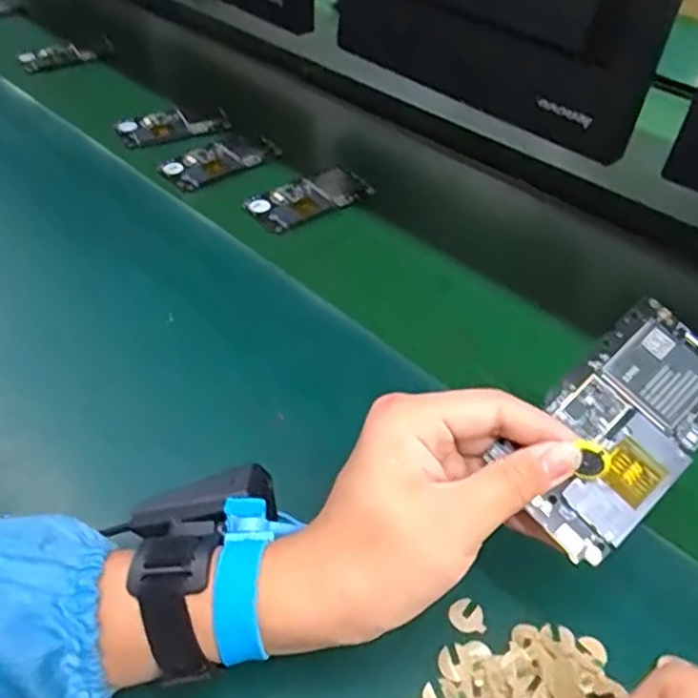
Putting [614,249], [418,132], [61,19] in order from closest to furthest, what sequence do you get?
[614,249], [418,132], [61,19]

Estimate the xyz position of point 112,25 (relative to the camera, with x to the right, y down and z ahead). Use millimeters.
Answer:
(-365, -498, 1030)

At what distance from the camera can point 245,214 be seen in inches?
25.29

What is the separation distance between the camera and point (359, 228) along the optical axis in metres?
0.629

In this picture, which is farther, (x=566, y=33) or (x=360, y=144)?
(x=360, y=144)

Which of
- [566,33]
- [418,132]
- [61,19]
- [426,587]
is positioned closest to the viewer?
[426,587]

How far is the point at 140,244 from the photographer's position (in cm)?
51.7

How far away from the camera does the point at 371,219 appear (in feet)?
2.058

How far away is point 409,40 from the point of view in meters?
0.730

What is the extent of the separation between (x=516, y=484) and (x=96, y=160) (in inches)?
18.60

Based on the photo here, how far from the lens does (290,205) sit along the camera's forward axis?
649 millimetres

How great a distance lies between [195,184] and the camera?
0.684m

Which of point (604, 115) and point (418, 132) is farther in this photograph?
point (418, 132)

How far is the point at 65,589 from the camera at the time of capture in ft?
0.935

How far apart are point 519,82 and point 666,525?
443mm

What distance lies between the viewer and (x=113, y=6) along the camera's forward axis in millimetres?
981

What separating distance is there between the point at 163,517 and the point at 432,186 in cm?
56.1

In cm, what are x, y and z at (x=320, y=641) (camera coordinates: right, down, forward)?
(-1.2, 12.0, 27.4)

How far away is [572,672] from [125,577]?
0.223 metres

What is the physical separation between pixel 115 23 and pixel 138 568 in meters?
0.980

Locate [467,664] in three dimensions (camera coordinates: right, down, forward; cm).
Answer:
(6.0, 16.0, 34.0)

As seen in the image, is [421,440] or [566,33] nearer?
[421,440]

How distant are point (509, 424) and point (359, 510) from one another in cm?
7.7
